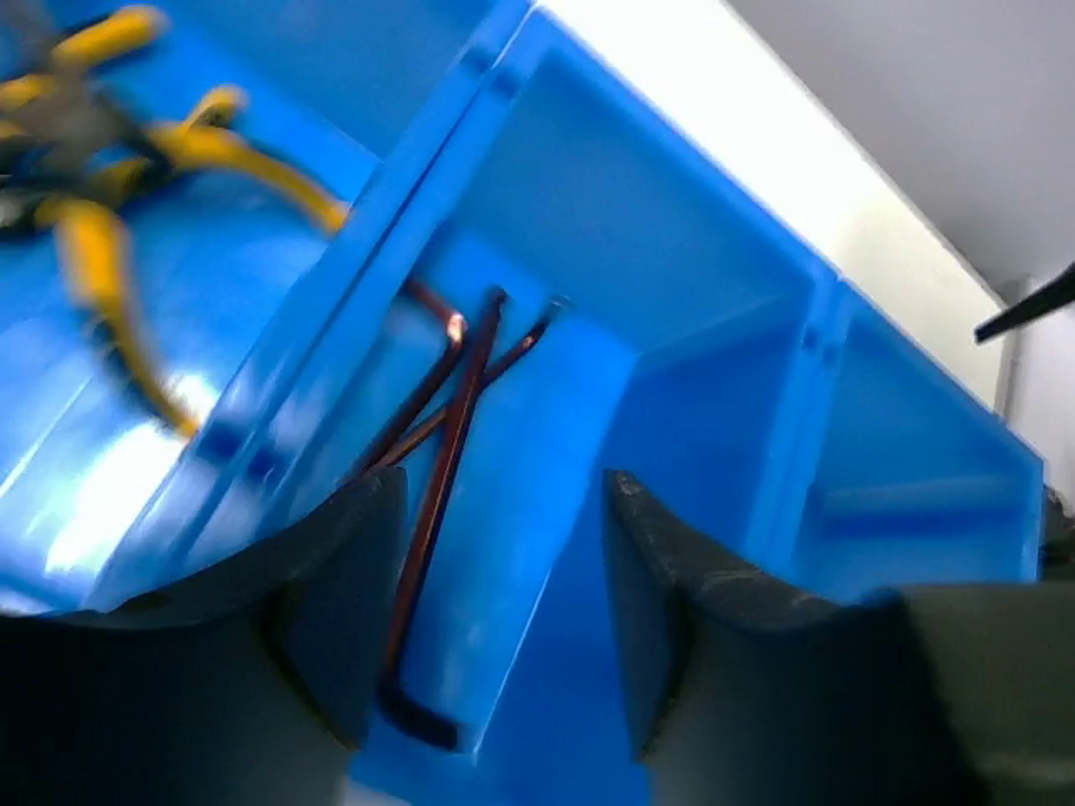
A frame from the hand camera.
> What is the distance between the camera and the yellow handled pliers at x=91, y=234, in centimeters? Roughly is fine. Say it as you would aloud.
twenty centimetres
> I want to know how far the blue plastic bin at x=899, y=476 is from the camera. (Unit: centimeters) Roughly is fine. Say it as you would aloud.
thirty-four centimetres
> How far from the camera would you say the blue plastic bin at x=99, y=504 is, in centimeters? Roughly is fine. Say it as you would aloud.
twenty-two centimetres
